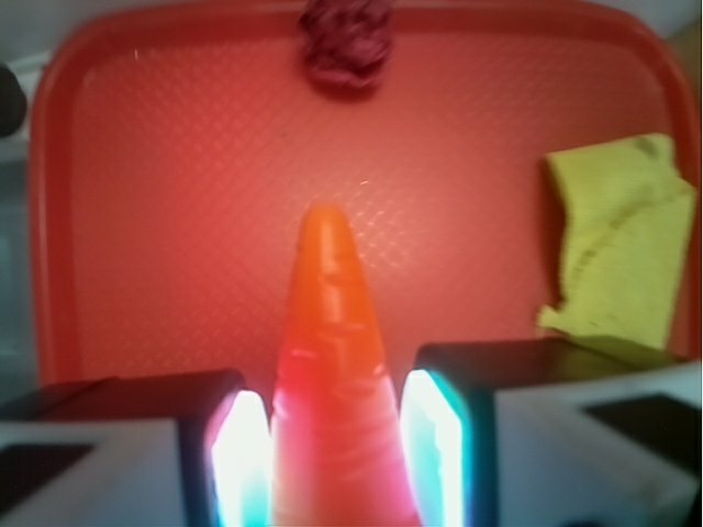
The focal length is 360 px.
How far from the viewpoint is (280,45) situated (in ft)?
0.66

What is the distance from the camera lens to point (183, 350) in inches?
7.79

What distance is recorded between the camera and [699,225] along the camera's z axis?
20.2 centimetres

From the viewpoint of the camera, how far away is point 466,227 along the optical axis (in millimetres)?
203

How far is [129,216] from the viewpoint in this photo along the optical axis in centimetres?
19.7

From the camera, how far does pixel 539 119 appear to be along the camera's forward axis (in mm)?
205

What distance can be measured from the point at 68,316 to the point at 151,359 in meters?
0.05

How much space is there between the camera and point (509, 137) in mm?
205

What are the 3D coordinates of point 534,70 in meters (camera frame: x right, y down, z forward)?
(0.120, -0.118, 0.206)

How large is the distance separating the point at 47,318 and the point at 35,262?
3.1 centimetres

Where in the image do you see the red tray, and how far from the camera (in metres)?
[132, 220], 0.197 metres

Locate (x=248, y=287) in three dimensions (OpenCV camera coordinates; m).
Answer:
(-0.047, 0.010, 0.199)

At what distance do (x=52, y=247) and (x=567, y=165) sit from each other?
284 millimetres

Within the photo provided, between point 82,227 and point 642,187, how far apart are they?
1.015ft

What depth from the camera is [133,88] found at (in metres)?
0.20
